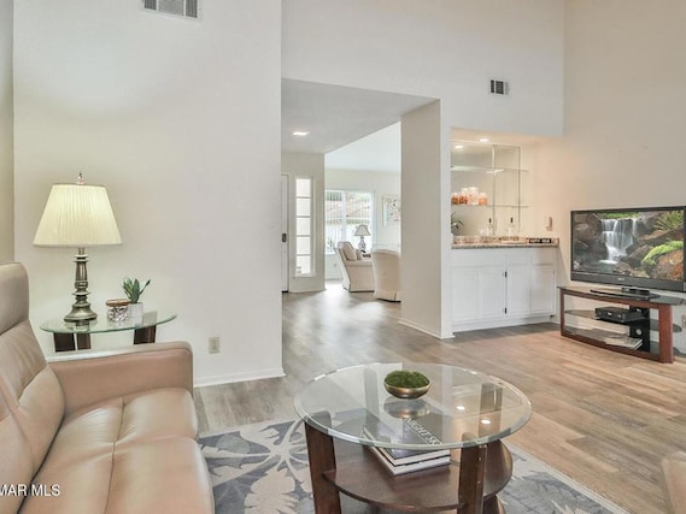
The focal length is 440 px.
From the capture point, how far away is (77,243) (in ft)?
7.71

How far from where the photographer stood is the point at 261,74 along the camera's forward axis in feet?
10.8

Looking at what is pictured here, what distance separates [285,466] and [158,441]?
0.77 m

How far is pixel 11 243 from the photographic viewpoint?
2834 millimetres

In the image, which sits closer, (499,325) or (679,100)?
(679,100)

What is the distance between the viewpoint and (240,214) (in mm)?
3299

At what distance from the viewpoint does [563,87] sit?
5.06 metres

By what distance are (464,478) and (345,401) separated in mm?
576

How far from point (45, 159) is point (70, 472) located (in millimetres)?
2285

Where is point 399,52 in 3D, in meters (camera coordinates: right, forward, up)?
(0.55, 4.26, 1.97)

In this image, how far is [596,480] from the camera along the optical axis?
1915mm

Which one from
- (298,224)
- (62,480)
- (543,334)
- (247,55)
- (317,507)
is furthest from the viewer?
(298,224)

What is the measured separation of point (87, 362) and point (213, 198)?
5.21ft

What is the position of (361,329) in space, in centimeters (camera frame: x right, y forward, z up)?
(21, 503, -82)

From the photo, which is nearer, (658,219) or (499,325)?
(658,219)

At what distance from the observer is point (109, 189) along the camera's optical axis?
3.01m

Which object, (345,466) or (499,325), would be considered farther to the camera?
(499,325)

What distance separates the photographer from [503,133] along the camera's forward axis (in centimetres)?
486

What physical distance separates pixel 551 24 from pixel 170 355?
5.31 metres

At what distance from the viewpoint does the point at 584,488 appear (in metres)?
1.85

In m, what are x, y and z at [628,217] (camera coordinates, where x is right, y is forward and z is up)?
(2.74, 4.17, 0.38)

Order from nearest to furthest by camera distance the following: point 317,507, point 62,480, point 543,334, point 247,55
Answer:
point 62,480, point 317,507, point 247,55, point 543,334

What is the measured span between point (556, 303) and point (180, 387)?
4.60 metres
